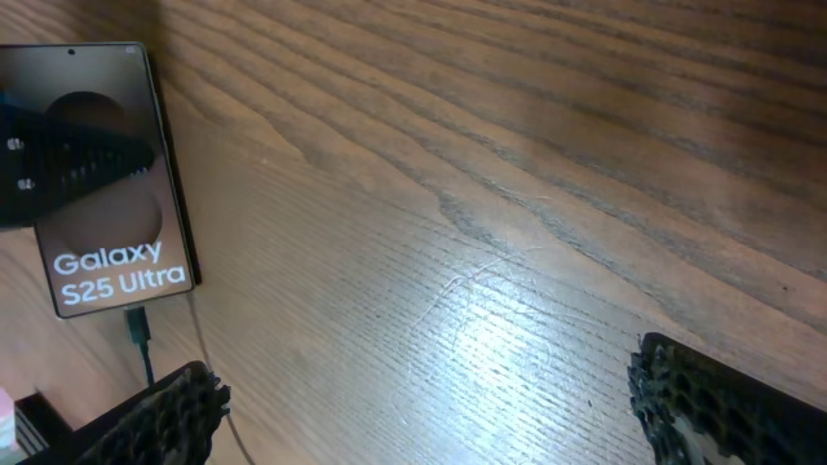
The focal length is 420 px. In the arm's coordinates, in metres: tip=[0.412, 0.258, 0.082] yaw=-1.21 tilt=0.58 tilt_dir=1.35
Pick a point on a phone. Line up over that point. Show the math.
Phone: at (110, 239)
Spot straight below the gripper: (515, 292)
Error right in the picture ≈ -0.241 m
Error up in the picture ≈ 0.009 m
Picture right, in the arm's axes = (cos(yaw), sin(yaw)) = (cos(-1.21), sin(-1.21)) = (0.353, -0.936)
Picture up, in the arm's axes = (-sin(yaw), cos(yaw)) = (0.936, 0.353)
Move = error right · picture right + error up · picture up = -0.241 · (0.353, -0.936) + 0.009 · (0.936, 0.353) = (-0.077, 0.229) m
New position = tip + move = (0.412, 0.258) + (-0.077, 0.229) = (0.335, 0.487) m
Distance to move = √((-0.077)² + 0.229²) = 0.242 m
Lined up before moving (within 0.02 m)? 0.242 ≥ 0.02, so no
